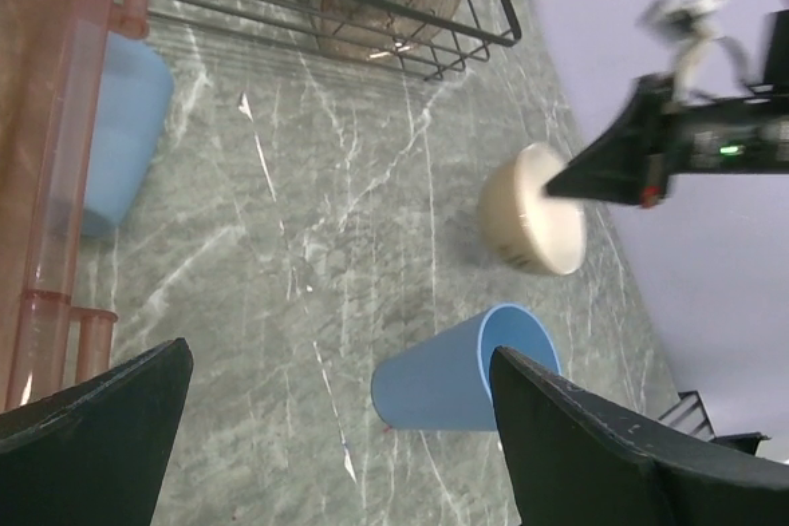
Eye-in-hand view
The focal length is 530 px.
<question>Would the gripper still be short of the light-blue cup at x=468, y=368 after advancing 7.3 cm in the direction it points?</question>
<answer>Yes.</answer>
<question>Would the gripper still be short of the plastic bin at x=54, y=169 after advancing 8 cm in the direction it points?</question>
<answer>No.</answer>
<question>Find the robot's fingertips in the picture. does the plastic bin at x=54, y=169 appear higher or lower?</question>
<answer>In the picture, the plastic bin at x=54, y=169 appears higher than the robot's fingertips.</answer>
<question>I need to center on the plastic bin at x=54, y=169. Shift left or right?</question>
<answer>Pretty sure it's left.</answer>
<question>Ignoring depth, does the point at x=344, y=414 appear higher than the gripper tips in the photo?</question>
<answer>No.</answer>
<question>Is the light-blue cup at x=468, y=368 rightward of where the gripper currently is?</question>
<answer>Yes.</answer>
